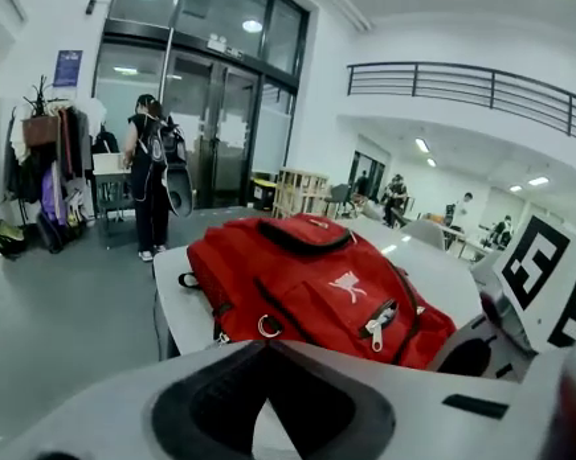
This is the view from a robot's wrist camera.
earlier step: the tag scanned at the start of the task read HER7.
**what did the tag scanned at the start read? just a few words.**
it read HER7

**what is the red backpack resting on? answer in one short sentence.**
the red backpack is on a white table.

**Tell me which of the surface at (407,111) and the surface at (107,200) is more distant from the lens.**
Comparing how far the surface at (407,111) and the surface at (107,200) are from the camera, the farther is the surface at (407,111).

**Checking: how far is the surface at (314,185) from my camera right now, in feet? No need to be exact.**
The estimated depth of the surface at (314,185) from the camera is 9ft.

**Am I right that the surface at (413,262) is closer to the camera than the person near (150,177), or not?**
yep

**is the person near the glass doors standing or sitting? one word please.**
standing

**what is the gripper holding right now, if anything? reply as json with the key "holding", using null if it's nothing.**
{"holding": null}

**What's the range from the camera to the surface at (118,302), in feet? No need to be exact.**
The surface at (118,302) appears at a camera distance of 3ft.

